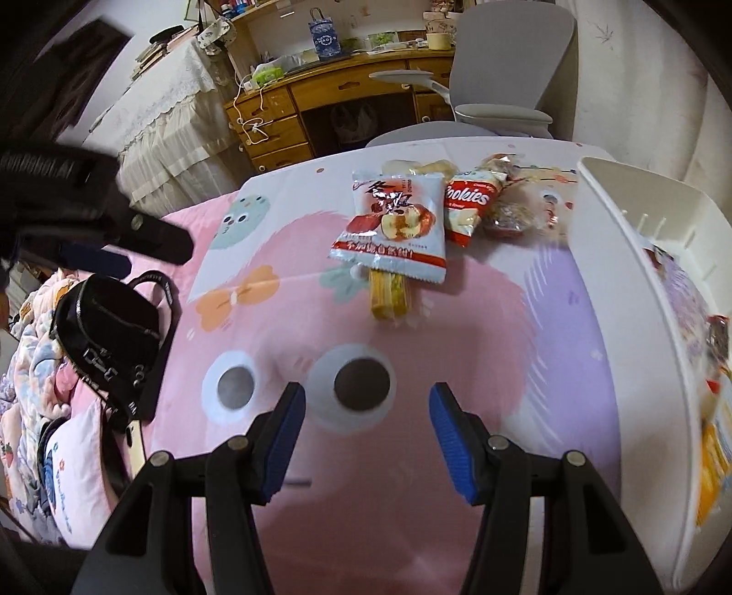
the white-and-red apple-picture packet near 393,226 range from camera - 22 cm
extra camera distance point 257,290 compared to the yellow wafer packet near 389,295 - 6 cm
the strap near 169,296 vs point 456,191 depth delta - 29 cm
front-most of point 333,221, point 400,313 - point 400,313
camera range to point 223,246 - 33 cm
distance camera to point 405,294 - 21 cm
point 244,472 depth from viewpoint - 7 cm
